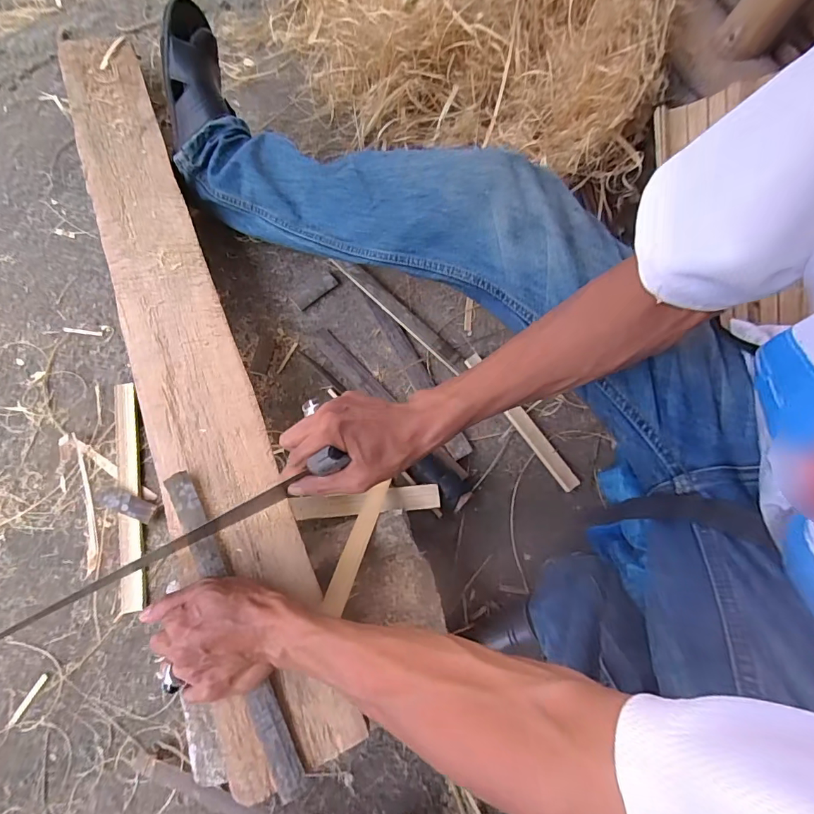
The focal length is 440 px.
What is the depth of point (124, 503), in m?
0.57
